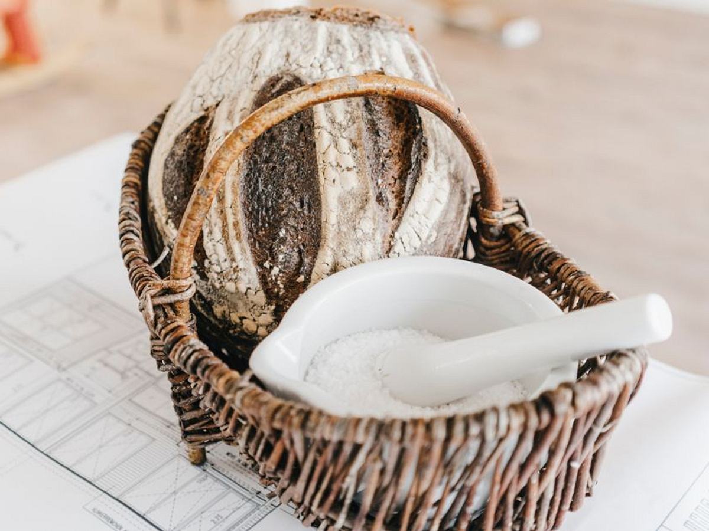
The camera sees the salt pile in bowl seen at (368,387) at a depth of 55.7 centimeters.
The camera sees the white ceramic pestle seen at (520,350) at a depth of 52.3 centimeters.
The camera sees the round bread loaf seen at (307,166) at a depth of 60.4 centimeters.
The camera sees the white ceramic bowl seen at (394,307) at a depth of 59.7 centimeters.
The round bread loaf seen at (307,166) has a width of 18.0 centimeters.
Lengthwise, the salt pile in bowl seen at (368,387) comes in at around 10.4 centimeters.
